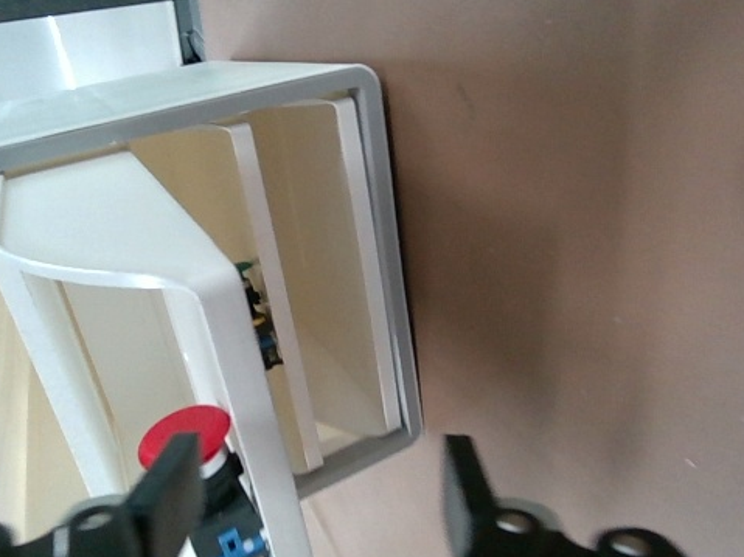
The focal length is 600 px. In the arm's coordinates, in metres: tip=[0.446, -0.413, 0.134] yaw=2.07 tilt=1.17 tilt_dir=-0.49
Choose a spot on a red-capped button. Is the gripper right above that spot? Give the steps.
Red-capped button: pixel (205, 419)
Going straight down, the gripper lands at: (671, 319)
Offset right in the image ≈ -0.098 m
Offset up in the image ≈ -0.071 m
Image right, in the arm's axes = (cos(yaw), sin(yaw)) = (cos(2.07), sin(2.07)) = (-0.479, 0.878)
Image up, in the arm's axes = (-sin(yaw), cos(yaw)) = (-0.878, -0.479)
Move = offset right * image right + offset up * image up = -0.098 * (-0.479, 0.878) + (-0.071) * (-0.878, -0.479) = (0.109, -0.052) m
Target = tip + move = (0.446, -0.413) + (0.109, -0.052) = (0.555, -0.465) m
Length of the move = sqrt(0.109^2 + (-0.052)^2) = 0.121 m
Lined up (within 0.02 m)? 0.121 >= 0.02, so no
